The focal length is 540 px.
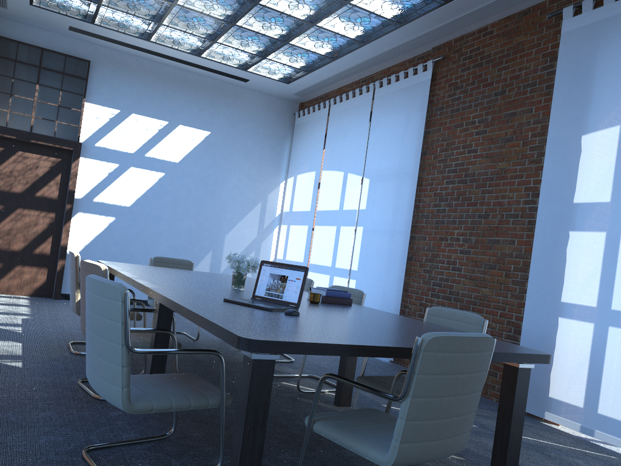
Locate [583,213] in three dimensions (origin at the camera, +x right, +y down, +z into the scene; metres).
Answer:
(2.34, -0.35, 4.61)

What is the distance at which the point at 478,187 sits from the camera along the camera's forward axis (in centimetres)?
582

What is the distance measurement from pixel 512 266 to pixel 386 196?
89.8 inches

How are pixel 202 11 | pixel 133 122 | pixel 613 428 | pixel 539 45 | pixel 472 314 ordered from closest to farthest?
pixel 472 314
pixel 613 428
pixel 539 45
pixel 202 11
pixel 133 122

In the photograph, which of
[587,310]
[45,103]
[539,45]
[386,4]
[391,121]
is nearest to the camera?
[587,310]

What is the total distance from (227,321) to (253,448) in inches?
22.6

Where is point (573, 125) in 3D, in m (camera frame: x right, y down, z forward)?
(2.35, -1.15, 4.80)

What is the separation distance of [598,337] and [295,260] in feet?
18.2

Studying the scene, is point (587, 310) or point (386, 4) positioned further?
point (386, 4)

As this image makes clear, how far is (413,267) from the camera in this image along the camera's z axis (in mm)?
6605

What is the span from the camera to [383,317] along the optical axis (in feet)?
12.1

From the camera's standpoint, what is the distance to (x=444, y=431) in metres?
2.27

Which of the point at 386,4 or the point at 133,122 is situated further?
the point at 133,122

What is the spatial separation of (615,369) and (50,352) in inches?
187

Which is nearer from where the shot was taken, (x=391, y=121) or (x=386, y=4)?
(x=386, y=4)

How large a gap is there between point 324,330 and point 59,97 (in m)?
7.27

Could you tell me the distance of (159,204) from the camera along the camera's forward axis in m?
8.95

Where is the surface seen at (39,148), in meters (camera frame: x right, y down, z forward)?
(-4.10, -1.59, 8.12)

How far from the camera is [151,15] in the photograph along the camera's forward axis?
703 centimetres

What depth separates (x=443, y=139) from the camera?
6.42m

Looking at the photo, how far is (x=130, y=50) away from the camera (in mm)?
8413

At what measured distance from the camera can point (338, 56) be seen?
7548 millimetres

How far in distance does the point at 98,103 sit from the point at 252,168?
2.73m
